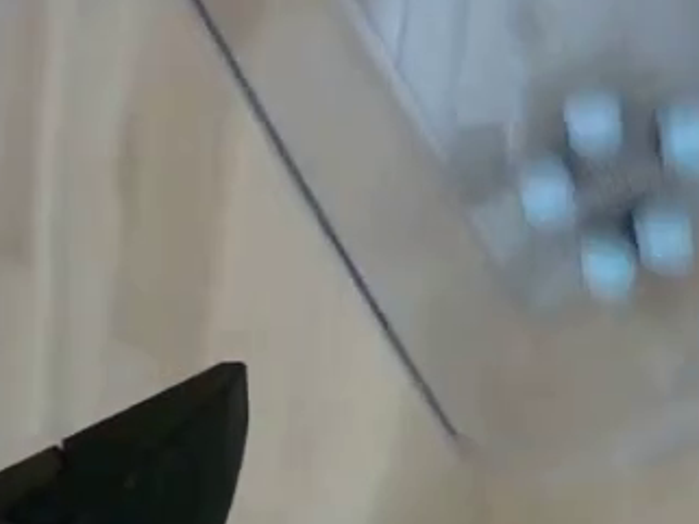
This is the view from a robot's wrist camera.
**what is distance between the surface at (514, 148) and the surface at (251, 122)
Answer in a sentence.**
The actual distance between the surface at (514, 148) and the surface at (251, 122) is close to 4.3 in.

**Are the camera and the surface at (231, 103) more than 20 in apart? (Y/N)**
N

**Need depth of the surface at (149, 438) from the camera. Answer in a sentence.**
The distance between the lens and the surface at (149, 438) is 3.1 in.

**what depth is the surface at (251, 122) at
Answer in a sentence.**
The camera sees the surface at (251, 122) at a depth of 11.9 in.

**the depth at the surface at (608, 409)? Answer in a sentence.**
Along the camera's viewing axis, the surface at (608, 409) is 11.2 in out.

**I need to know: is the surface at (514, 148) over 6 in from the camera? (Y/N)**
Y

**distance from camera to the surface at (340, 331)? Answer in a sentence.**
The image puts the surface at (340, 331) at a depth of 12.2 in.

**Please estimate how far the surface at (340, 331) lies from the surface at (608, 409). Answer in a sentence.**
The actual distance between the surface at (340, 331) and the surface at (608, 409) is close to 4.6 in.

